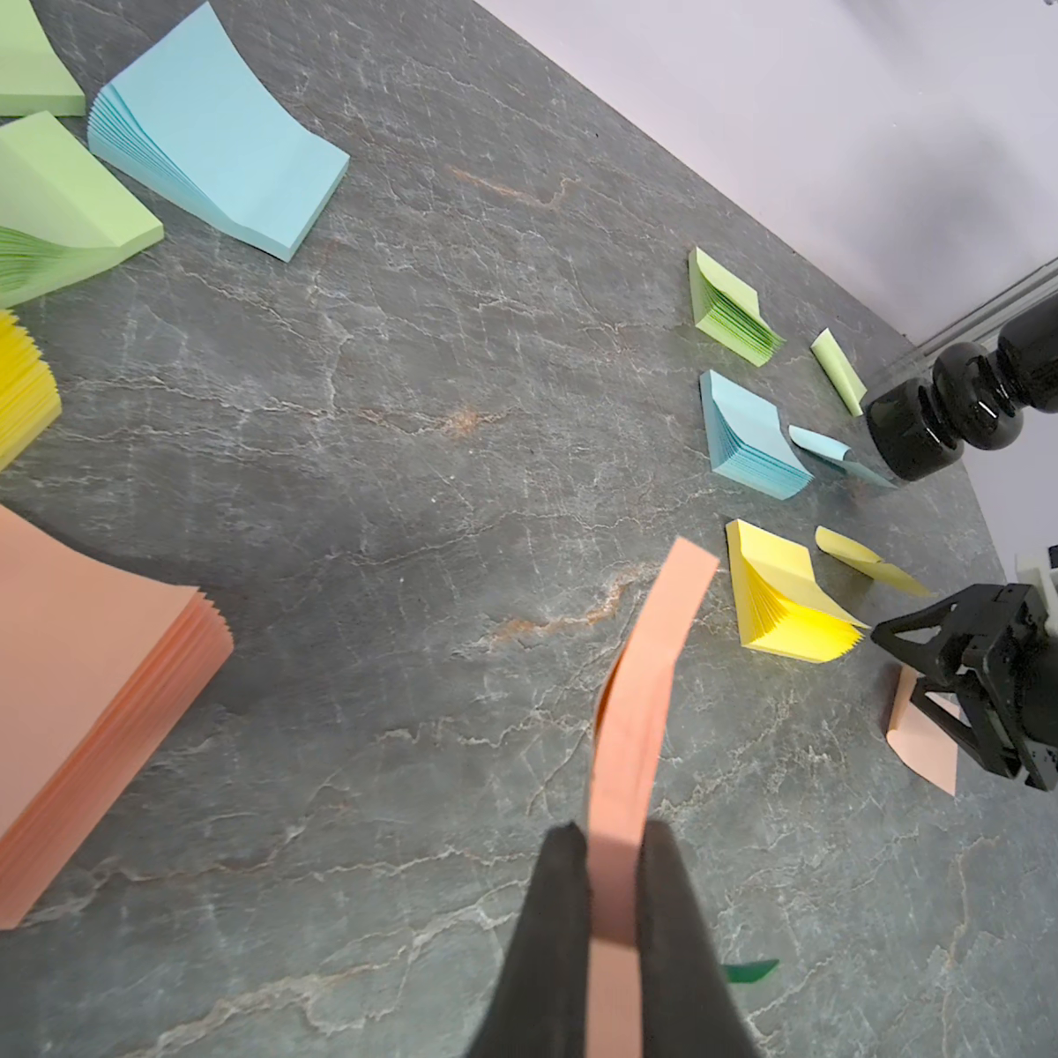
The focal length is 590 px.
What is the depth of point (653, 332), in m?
0.427
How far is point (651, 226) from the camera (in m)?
0.485
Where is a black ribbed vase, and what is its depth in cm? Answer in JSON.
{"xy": [1045, 368], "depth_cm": 50.0}
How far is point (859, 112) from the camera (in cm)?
57.7
